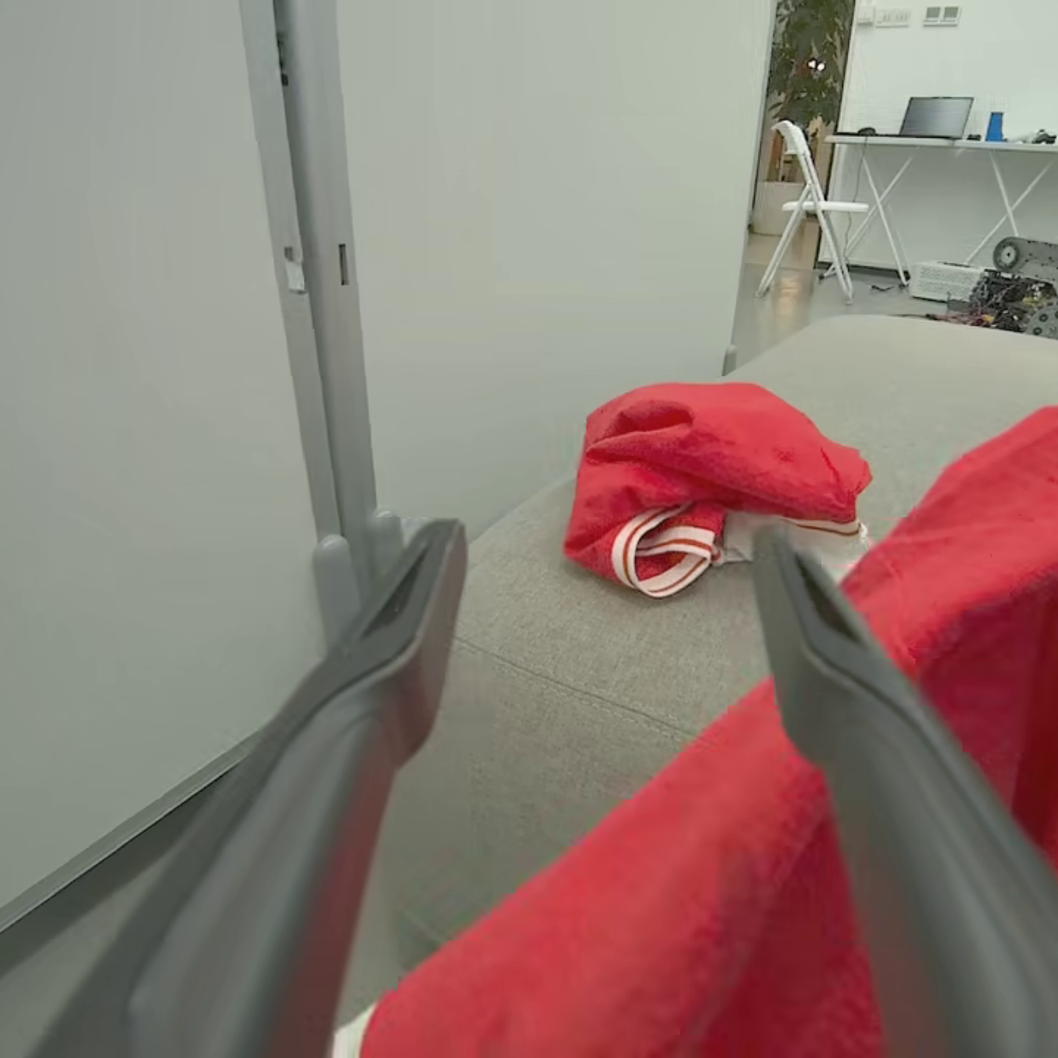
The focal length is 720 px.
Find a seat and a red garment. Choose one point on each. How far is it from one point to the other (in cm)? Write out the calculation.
Seat: at (811, 203), depth ≈ 350.4 cm
Red garment: at (700, 453), depth ≈ 38.5 cm
Difference in the image plane ≈ 179.3 cm
Depth difference = 350.4 − 38.5 = 311.9 cm
Distance = √(difference in the image plane² + depth difference²) = √(179.3² + 311.9²) = 359.8 cm
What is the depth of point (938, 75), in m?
3.461
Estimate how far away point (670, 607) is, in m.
0.395
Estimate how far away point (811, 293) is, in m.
3.813
